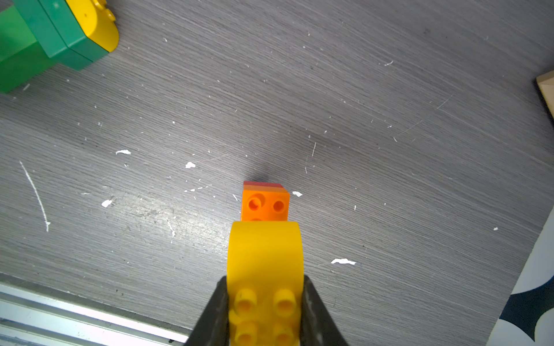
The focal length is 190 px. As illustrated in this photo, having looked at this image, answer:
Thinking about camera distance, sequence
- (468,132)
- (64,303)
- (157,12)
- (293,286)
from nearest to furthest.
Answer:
(293,286)
(157,12)
(64,303)
(468,132)

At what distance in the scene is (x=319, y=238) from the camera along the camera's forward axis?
255 mm

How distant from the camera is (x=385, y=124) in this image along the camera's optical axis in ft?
0.81

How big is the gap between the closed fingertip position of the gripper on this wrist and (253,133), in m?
0.17

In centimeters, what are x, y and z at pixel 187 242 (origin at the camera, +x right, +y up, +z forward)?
(-9.8, -7.8, 24.0)

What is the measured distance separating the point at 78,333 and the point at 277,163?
1.035 ft

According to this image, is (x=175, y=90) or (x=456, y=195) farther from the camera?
(x=456, y=195)

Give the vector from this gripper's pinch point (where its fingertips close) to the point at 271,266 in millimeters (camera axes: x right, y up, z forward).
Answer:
(1, 16, -18)

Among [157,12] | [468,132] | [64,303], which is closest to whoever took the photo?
[157,12]

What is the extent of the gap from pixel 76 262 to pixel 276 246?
0.932 ft

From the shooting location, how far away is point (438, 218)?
0.27 meters

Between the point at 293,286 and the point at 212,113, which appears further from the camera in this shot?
the point at 212,113

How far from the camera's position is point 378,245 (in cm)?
26.4

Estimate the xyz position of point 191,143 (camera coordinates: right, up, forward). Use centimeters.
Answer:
(-8.9, 3.4, 22.8)

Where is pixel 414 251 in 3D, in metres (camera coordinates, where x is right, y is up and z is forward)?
(0.205, -0.100, 0.270)

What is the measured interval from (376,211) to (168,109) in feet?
0.94

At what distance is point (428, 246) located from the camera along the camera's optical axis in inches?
10.69

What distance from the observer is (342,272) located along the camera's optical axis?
0.26m

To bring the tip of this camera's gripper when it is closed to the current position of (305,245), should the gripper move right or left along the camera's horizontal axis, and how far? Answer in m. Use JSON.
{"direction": "right", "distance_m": 0.049}

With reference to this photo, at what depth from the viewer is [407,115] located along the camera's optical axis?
0.815ft

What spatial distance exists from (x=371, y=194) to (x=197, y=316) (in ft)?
0.89

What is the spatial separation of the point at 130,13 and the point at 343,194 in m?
0.31

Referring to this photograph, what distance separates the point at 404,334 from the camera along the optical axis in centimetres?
28.3

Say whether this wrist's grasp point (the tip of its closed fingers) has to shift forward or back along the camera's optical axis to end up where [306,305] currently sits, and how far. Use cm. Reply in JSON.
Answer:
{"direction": "back", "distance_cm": 2.4}

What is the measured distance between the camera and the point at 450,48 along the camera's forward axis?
24.4 centimetres

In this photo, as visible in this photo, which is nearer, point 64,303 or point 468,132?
point 64,303

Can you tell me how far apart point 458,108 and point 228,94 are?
11.68 inches
